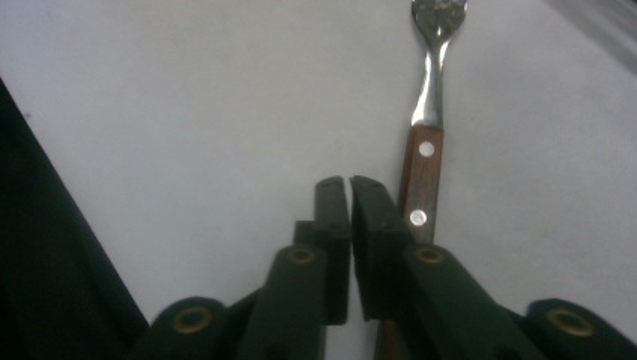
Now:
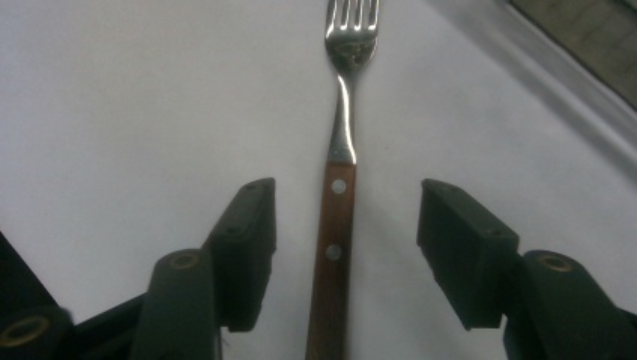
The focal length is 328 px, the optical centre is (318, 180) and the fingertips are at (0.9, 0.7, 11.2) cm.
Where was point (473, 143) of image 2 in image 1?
[568, 120]
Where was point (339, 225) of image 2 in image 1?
[425, 189]
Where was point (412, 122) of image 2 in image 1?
[501, 94]
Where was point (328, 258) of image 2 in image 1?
[412, 224]
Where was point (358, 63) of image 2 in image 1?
[445, 33]
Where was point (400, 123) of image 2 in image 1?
[489, 95]
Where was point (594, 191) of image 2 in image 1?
out of view
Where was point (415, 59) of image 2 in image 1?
[505, 33]
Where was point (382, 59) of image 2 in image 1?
[469, 32]
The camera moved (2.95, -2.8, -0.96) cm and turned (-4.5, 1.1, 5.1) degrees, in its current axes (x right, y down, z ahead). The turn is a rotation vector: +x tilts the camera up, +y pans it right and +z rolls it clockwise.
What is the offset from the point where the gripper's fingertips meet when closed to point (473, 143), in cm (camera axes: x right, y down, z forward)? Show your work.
Same point in image 1: (568, 120)
Lens distortion: small
Without the rotation = (568, 120) rotated by (4.5, -1.1, -5.1) degrees = (556, 72)
Parallax in x = 556 - 473 = 83 px
Pixels from centre = 556 - 318 = 238 px
Depth = (focal length * move right - pixels from centre * move ahead) / parallax = (328 * 2.95 - 238 * (-0.96)) / 83 = (967.6 - (-228.48)) / 83 = 1196.08 / 83 = 14.4 cm
Right of the camera = (x - centre x) * depth / focal length = (473 - 318) * 14.4 / 328 = 6.8 cm
Down from the camera = (y - centre y) * depth / focal length = (143 - 180) * 14.4 / 328 = -1.6 cm
From the fingertips = (right, down, depth) - fingertips = (6.8, -1.6, 14.4) - (0.9, 0.7, 11.2) = (5.9, -2.3, 3.2) cm
Would closing now pinch that exact spot? no
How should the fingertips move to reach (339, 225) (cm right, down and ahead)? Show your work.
Same point in image 1: (425, 189)
Lens distortion: small
Without the rotation = (425, 189) rotated by (4.5, -1.1, -5.1) degrees = (418, 154)
Parallax in x = 418 - 339 = 79 px
Pixels from centre = 418 - 318 = 100 px
Depth = (focal length * move right - pixels from centre * move ahead) / parallax = (328 * 2.95 - 100 * (-0.96)) / 79 = (967.6 - (-96)) / 79 = 1063.6 / 79 = 13.5 cm
Right of the camera = (x - centre x) * depth / focal length = (339 - 318) * 13.5 / 328 = 0.9 cm
Down from the camera = (y - centre y) * depth / focal length = (225 - 180) * 13.5 / 328 = 1.9 cm
From the fingertips = (right, down, depth) - fingertips = (0.9, 1.9, 13.5) - (0.9, 0.7, 11.2) = (0.0, 1.2, 2.3) cm
Would closing now pinch that exact spot? no
